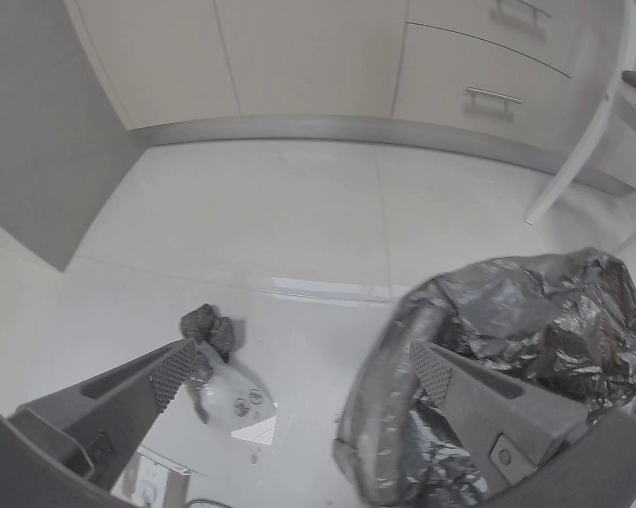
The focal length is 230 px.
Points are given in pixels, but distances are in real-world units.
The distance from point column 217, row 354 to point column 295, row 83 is 55.3 centimetres.
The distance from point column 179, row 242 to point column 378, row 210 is 43.7 centimetres.
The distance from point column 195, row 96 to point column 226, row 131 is 15.7 centimetres.
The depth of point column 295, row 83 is 42.4 centimetres.
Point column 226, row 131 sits 59.5 centimetres from the camera.
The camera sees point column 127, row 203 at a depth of 49.6 centimetres.
